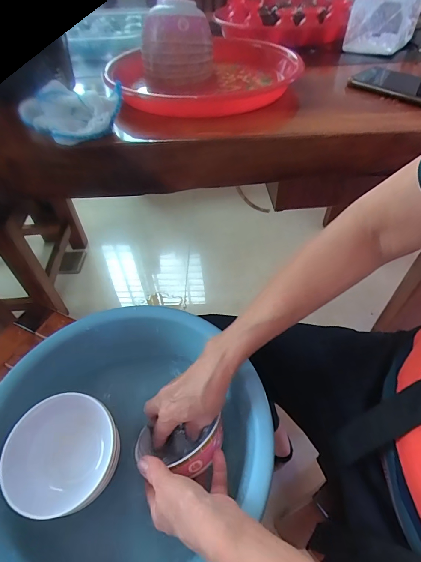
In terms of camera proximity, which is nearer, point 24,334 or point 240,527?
point 240,527

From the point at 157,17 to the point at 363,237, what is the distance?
0.434m

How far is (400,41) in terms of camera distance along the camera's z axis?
1.940ft

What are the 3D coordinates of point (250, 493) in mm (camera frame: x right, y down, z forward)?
(38, 200, 299)

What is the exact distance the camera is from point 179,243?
141.6cm

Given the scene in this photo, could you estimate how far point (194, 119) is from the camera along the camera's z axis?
1.350 ft

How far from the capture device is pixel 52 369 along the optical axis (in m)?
0.419

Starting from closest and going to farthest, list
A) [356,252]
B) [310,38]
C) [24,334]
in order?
[356,252], [24,334], [310,38]

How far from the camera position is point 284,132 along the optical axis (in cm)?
38.9

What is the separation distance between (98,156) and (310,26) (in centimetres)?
55.9

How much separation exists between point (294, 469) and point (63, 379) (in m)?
0.606

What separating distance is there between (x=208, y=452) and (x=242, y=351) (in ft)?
0.400

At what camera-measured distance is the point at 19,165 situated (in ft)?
1.293

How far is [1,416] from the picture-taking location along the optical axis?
372mm

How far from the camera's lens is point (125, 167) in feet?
1.313

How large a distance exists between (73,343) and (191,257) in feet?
3.125

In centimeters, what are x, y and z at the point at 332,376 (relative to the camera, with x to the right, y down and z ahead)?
(15.2, 11.9, 39.6)

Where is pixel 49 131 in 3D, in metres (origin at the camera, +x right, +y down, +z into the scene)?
(-0.198, -0.184, 0.390)

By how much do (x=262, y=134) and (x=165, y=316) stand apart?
26.6 centimetres

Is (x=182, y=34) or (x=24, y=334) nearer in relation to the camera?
(x=182, y=34)

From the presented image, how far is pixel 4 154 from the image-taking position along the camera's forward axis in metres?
0.379

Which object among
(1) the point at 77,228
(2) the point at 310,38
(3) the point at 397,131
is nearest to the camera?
(3) the point at 397,131

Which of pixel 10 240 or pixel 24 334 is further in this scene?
pixel 10 240
